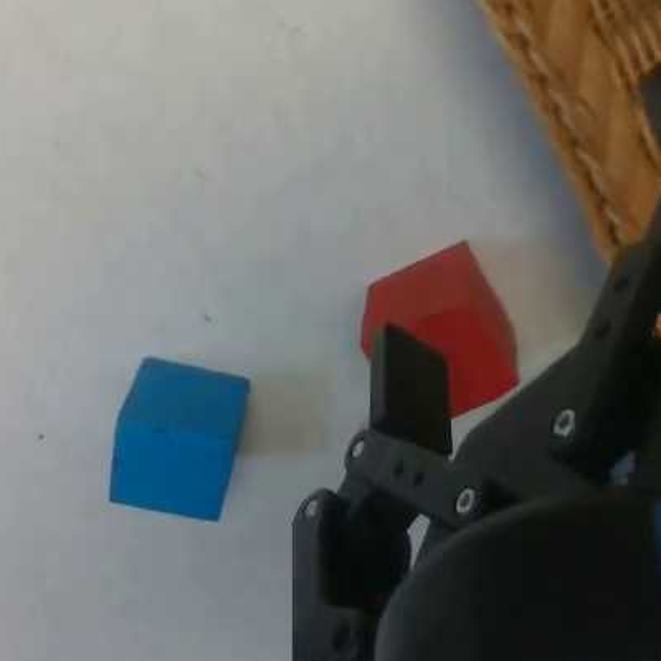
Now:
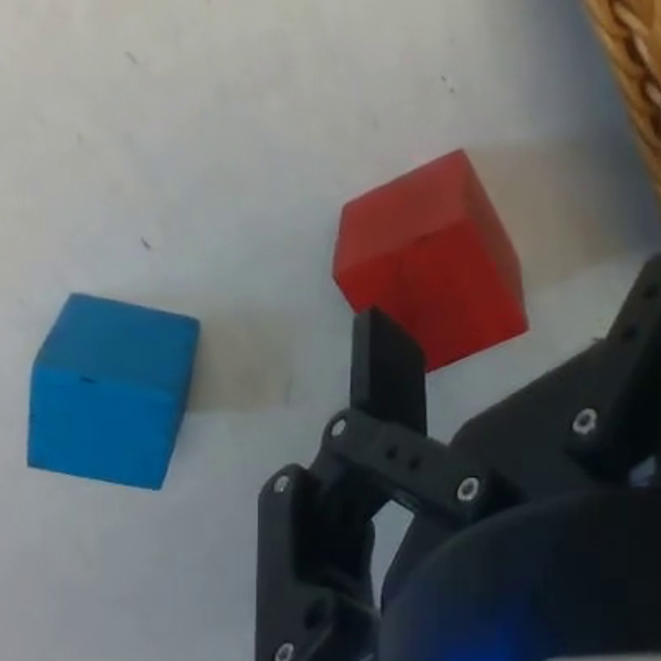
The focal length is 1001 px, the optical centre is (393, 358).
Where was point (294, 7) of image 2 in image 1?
[328, 135]
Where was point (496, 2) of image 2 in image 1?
[488, 129]
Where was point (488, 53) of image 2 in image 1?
[483, 168]
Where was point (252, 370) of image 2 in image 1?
[292, 421]
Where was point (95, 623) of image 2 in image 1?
[155, 640]
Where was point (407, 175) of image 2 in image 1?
[419, 262]
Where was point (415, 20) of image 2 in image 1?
[424, 143]
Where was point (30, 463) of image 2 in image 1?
[111, 500]
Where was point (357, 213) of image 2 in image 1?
[380, 291]
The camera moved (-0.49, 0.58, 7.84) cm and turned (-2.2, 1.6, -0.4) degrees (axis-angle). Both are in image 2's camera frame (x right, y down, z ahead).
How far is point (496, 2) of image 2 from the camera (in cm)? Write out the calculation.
In image 1: (488, 129)
Lens distortion: small
Corrected for the turn = (488, 129) rotated by (2.2, -1.6, 0.4) degrees = (462, 89)
Shift in y = 89 - 2 = 87 px
Pixels from centre = 89 - 358 = -269 px
Depth = (focal length * move down - pixels from centre * move ahead) / shift = (1001 * 0.58 - (-269) * 7.84) / 87 = (580.58 - (-2108.96)) / 87 = 2689.54 / 87 = 30.9 cm
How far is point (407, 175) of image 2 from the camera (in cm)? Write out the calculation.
In image 1: (419, 262)
Lens distortion: small
Corrected for the turn = (419, 262) rotated by (2.2, -1.6, 0.4) degrees = (392, 223)
Shift in y = 223 - 175 = 48 px
Pixels from centre = 223 - 358 = -135 px
Depth = (focal length * move down - pixels from centre * move ahead) / shift = (1001 * 0.58 - (-135) * 7.84) / 48 = (580.58 - (-1058.4)) / 48 = 1638.98 / 48 = 34.1 cm
